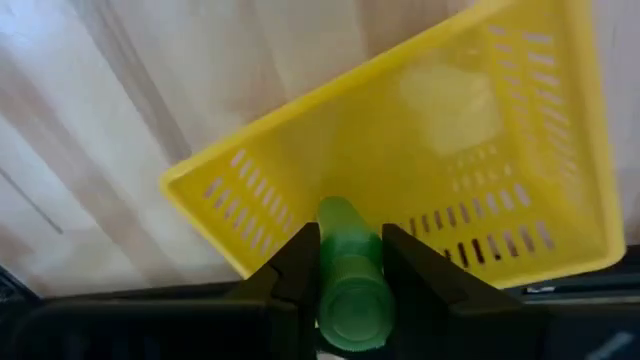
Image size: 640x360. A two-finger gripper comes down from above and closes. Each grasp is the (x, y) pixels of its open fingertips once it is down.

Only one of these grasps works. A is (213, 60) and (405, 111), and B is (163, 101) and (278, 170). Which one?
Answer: B

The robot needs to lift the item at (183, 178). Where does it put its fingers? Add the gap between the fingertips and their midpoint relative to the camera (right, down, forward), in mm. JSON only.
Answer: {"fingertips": [[242, 85], [284, 133]], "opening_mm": 27, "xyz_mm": [-25, -32, 143]}

